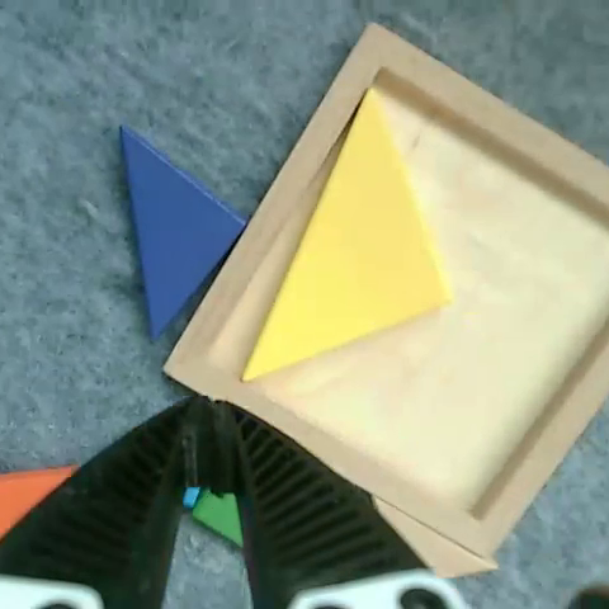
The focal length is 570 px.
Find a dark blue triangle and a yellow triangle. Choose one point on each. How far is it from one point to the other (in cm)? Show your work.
Dark blue triangle: pixel (168, 229), depth ≈ 17.0 cm
Yellow triangle: pixel (354, 260), depth ≈ 16.9 cm
Offset in the image plane ≈ 5.6 cm
Depth offset = 17.0 − 16.9 = 0.1 cm
Distance = √(offset in the image plane² + depth offset²) = √(5.6² + 0.1²) = 5.6 cm
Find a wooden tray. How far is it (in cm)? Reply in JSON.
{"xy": [265, 242], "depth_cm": 17.1}
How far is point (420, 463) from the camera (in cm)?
18.4
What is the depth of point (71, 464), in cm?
19.1
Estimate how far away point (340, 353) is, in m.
0.18
